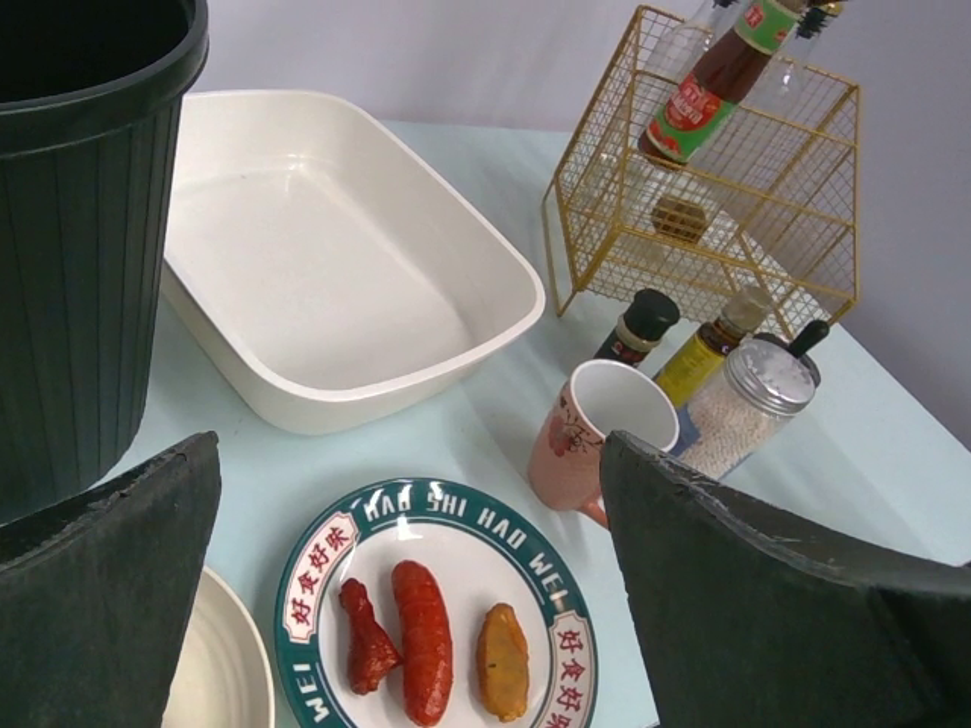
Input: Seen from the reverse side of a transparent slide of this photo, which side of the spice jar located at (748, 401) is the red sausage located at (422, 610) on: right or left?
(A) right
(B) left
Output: (A)
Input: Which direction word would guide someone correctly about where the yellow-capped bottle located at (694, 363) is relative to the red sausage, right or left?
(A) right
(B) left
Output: (A)
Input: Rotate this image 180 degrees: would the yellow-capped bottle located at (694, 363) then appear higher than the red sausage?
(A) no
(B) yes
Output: (A)
